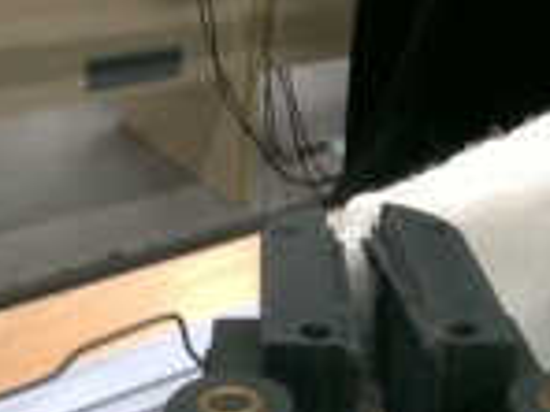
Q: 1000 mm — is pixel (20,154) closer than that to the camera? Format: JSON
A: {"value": false}
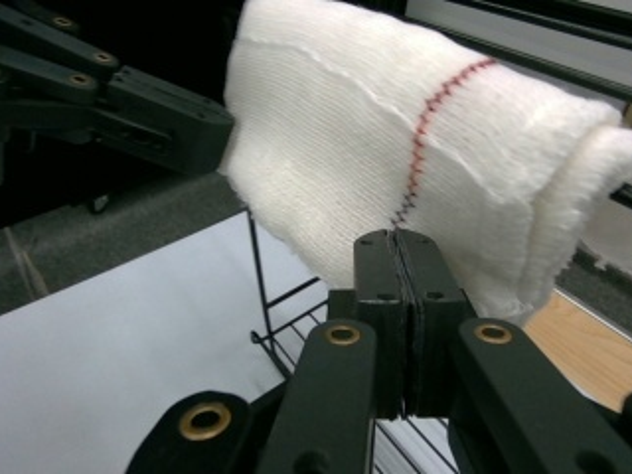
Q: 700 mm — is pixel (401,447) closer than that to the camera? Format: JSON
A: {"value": true}
